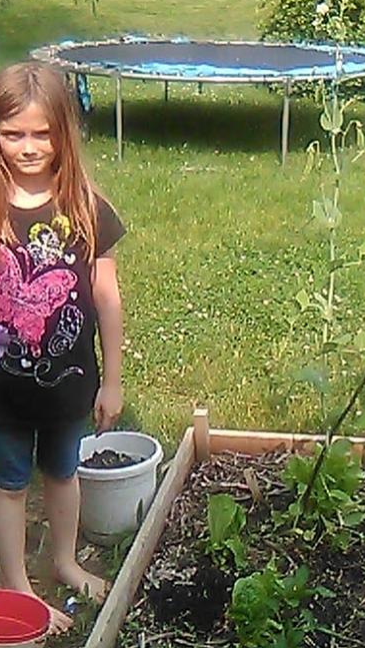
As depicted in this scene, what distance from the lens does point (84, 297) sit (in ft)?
8.51

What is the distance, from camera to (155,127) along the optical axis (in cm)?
975

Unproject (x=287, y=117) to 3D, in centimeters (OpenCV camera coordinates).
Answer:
(76, -149, 816)

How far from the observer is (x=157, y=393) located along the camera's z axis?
164 inches

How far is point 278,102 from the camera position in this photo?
10.9m

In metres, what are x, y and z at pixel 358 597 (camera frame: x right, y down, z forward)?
(0.41, 0.65, 2.66)

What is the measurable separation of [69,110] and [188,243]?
3635 millimetres

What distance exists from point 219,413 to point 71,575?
116 cm

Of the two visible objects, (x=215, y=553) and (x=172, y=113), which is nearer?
(x=215, y=553)

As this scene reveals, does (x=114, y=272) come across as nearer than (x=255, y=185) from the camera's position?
Yes

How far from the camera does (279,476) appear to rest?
3179 mm

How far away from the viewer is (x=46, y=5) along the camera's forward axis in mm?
16038

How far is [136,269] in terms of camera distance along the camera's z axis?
18.7 feet

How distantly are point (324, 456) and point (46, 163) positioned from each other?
976 mm

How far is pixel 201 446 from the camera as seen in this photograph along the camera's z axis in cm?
337

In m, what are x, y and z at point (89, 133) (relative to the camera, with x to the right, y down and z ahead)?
(-0.76, -1.57, 9.34)

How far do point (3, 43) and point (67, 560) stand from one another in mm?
11020

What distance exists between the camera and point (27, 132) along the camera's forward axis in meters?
2.48

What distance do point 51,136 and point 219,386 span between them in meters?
1.88

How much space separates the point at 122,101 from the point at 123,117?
34.2 inches

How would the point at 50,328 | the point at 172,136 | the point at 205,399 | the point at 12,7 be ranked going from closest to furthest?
the point at 50,328 → the point at 205,399 → the point at 172,136 → the point at 12,7

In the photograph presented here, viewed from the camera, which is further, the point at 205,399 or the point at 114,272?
the point at 205,399

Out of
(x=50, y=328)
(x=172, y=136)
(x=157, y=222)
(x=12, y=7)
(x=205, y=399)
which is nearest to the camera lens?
(x=50, y=328)
